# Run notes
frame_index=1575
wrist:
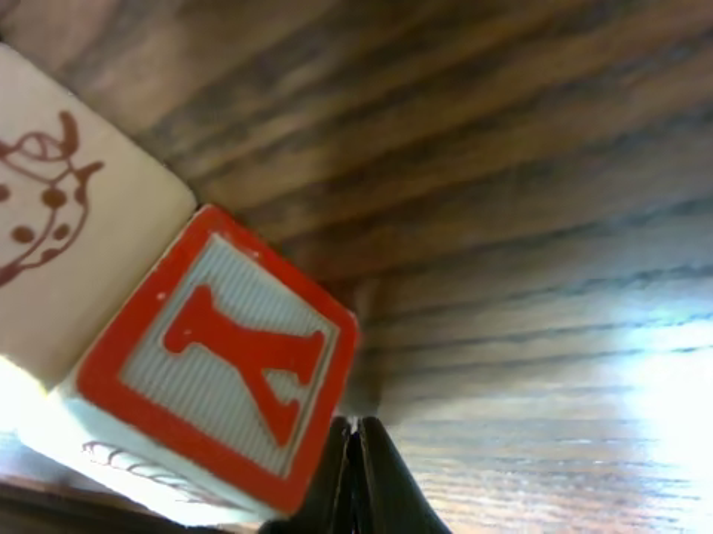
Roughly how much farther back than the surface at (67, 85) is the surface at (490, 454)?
35 mm

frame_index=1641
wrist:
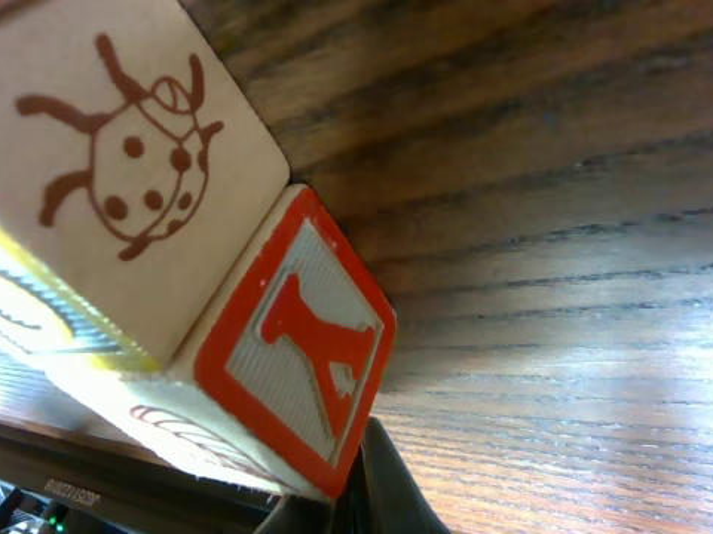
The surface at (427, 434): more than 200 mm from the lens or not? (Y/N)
N

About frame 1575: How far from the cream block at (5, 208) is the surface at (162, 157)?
20 mm

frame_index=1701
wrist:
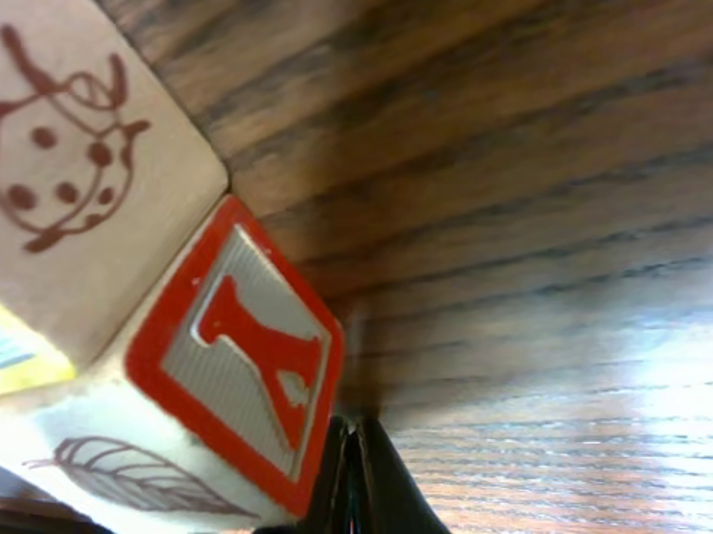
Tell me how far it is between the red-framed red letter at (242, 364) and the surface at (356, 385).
38 mm

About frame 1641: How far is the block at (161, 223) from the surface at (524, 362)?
59 mm

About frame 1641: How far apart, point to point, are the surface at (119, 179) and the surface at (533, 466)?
97 mm

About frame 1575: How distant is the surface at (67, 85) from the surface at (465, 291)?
58 mm

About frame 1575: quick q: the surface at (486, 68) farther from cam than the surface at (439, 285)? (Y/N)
N

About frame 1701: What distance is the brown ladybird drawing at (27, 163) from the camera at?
42 mm

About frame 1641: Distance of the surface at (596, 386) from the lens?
76 mm

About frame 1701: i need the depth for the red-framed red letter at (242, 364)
55 mm

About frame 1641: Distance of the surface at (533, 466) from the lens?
102 mm

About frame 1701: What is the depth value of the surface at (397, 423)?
95 mm

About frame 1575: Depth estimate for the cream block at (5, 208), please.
50 mm

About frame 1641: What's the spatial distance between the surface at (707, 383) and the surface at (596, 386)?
14 mm

